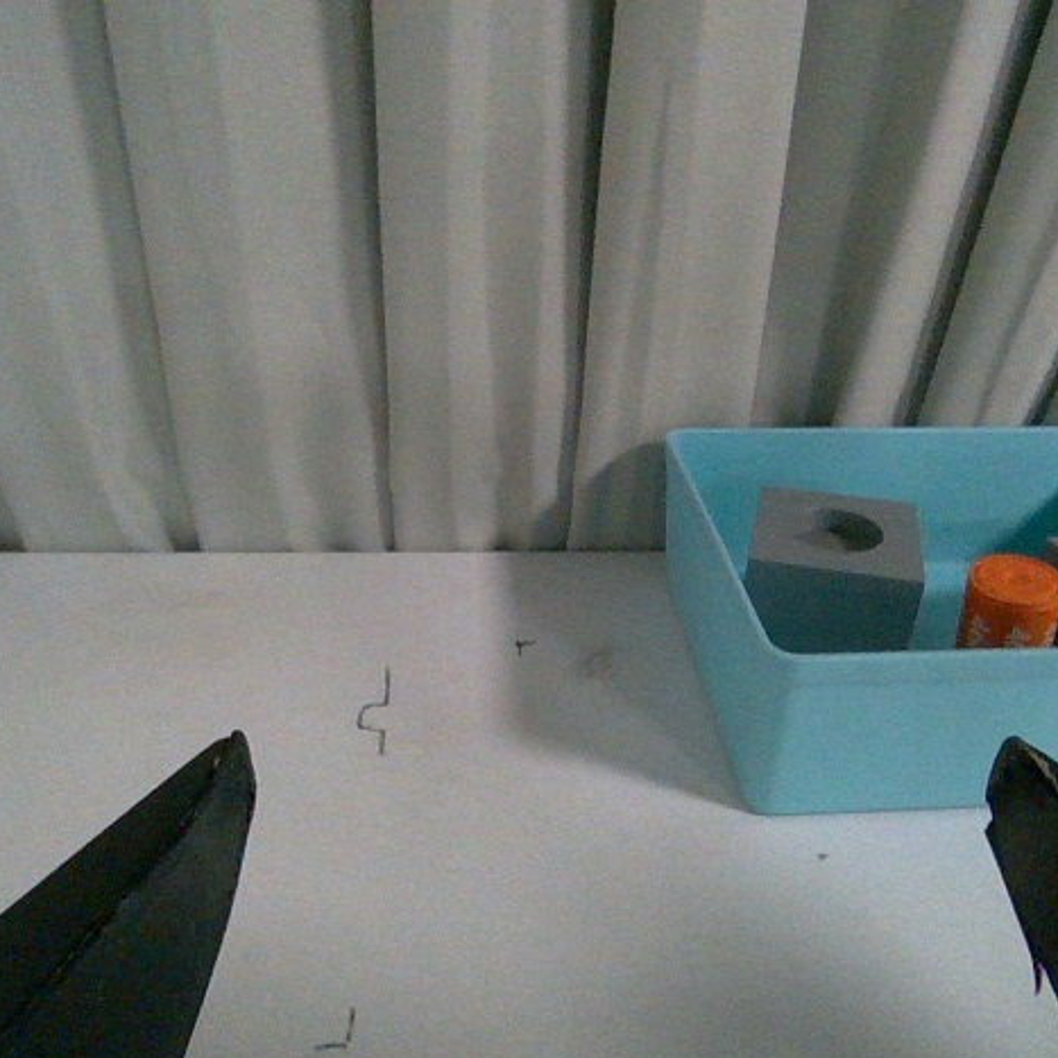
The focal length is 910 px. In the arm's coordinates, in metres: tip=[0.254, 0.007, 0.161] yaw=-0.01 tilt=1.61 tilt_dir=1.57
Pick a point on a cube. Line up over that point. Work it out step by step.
Cube: at (834, 560)
Where the gripper would land: below the image
Offset right in the image: about 0.160 m
Offset up in the image: about 0.338 m
Image right, in the arm's axes = (cos(yaw), sin(yaw)) = (cos(-0.01), sin(-0.01)) = (1.000, -0.010)
Image up, in the arm's axes = (-sin(yaw), cos(yaw)) = (0.010, 1.000)
Move = offset right * image right + offset up * image up = 0.160 * (1.000, -0.010) + 0.338 * (0.010, 1.000) = (0.163, 0.336) m
Target = tip + move = (0.254, 0.007) + (0.163, 0.336) = (0.417, 0.343) m
Length of the move = sqrt(0.163^2 + 0.336^2) = 0.373 m
Lined up before the move (within 0.02 m)? 0.373 >= 0.02, so no
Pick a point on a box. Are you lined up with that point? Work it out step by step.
Box: at (825, 730)
Where the gripper would land: below the image
Offset right in the image: about 0.131 m
Offset up in the image: about 0.235 m
Image right, in the arm's axes = (cos(yaw), sin(yaw)) = (cos(-0.01), sin(-0.01)) = (1.000, -0.010)
Image up, in the arm's axes = (-sin(yaw), cos(yaw)) = (0.010, 1.000)
Move = offset right * image right + offset up * image up = 0.131 * (1.000, -0.010) + 0.235 * (0.010, 1.000) = (0.133, 0.234) m
Target = tip + move = (0.254, 0.007) + (0.133, 0.234) = (0.387, 0.241) m
Length of the move = sqrt(0.133^2 + 0.234^2) = 0.269 m
Lined up (within 0.02 m)? 0.269 >= 0.02, so no
